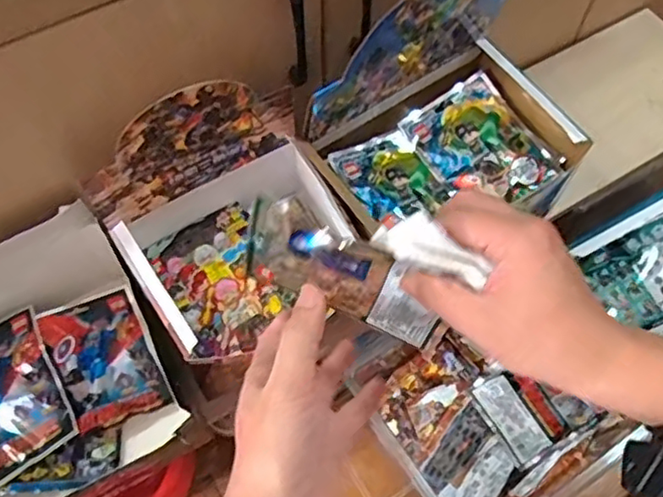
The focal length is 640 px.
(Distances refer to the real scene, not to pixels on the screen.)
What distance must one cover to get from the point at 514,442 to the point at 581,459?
7.7 cm

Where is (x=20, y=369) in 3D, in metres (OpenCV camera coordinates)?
(-0.305, 0.119, 0.626)

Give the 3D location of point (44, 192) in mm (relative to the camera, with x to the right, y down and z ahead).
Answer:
(-270, -53, 600)

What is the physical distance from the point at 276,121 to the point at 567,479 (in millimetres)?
536

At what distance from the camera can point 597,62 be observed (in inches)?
32.67

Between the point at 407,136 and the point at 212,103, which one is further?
the point at 407,136

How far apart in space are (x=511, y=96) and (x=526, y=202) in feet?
0.420

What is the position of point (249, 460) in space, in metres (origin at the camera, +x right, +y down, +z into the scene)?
(-0.044, 0.113, 0.340)

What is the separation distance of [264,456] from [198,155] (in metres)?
0.342

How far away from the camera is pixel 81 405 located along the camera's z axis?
0.623 meters

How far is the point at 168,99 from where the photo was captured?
0.525 meters

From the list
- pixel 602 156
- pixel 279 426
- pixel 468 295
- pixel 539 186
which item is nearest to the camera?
pixel 279 426

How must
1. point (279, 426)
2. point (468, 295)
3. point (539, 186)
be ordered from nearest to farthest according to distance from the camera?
point (279, 426) < point (468, 295) < point (539, 186)

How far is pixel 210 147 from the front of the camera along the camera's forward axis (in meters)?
0.598

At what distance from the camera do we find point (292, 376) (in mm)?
347

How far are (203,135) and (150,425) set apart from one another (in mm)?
306

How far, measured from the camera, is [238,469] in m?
0.342

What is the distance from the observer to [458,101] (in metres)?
0.726

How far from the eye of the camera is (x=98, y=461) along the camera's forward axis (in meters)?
0.636

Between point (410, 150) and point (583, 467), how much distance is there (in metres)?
0.427

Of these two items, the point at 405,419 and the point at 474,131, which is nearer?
the point at 474,131

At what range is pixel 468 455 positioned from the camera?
2.566 ft

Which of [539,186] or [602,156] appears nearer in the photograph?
[539,186]
